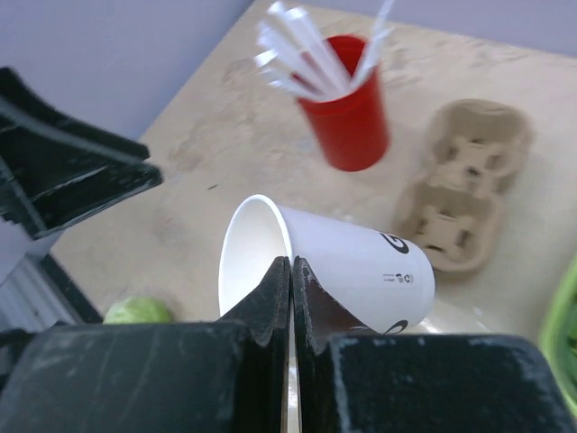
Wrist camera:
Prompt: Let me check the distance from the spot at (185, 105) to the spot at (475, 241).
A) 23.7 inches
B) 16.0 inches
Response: A)

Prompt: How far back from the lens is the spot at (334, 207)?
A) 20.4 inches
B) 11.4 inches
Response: A)

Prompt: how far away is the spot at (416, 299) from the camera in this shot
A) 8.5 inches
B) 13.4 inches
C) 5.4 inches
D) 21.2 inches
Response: A)

